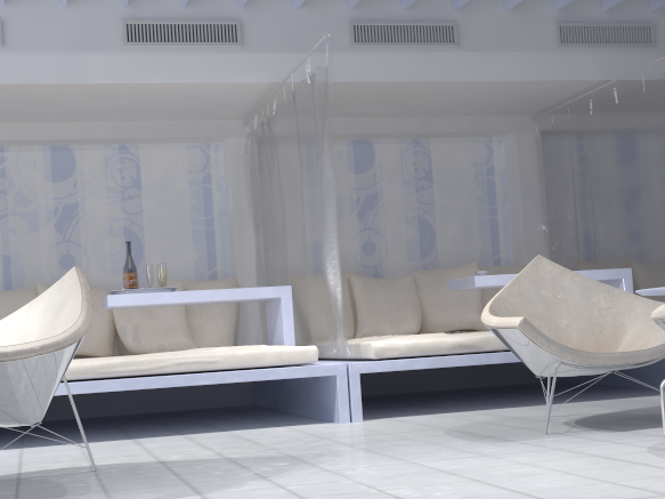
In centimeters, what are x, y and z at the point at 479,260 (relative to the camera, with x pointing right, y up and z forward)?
(111, -9, 780)

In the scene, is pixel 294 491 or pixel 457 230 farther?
pixel 457 230

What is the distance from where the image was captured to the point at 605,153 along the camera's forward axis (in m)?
6.89

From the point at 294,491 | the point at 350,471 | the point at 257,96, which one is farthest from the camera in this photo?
the point at 257,96

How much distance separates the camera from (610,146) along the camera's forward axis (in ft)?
22.3

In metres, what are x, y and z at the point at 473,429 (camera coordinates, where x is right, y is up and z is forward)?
(0.61, -0.78, 4.38)

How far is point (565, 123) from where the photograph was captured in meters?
7.38

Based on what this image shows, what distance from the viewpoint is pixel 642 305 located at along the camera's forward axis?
4609 millimetres

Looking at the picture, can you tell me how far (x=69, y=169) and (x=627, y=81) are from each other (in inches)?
151

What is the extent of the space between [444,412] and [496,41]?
2583 millimetres

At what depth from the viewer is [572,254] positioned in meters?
7.29

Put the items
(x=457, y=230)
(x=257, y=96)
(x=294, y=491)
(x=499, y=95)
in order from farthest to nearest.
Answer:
1. (x=457, y=230)
2. (x=499, y=95)
3. (x=257, y=96)
4. (x=294, y=491)

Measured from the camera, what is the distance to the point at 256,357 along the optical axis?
4992mm

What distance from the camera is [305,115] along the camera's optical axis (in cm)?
570

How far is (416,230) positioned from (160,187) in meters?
1.95

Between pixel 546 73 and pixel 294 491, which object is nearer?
pixel 294 491

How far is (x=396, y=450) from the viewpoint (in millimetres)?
3774

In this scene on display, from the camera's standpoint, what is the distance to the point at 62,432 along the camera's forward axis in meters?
5.53

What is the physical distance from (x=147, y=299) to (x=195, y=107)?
5.32 ft

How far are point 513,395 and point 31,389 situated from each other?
152 inches

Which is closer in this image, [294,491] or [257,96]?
[294,491]

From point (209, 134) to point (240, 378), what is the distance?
2620mm

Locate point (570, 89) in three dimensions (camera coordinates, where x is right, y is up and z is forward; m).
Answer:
(1.60, 1.07, 7.06)
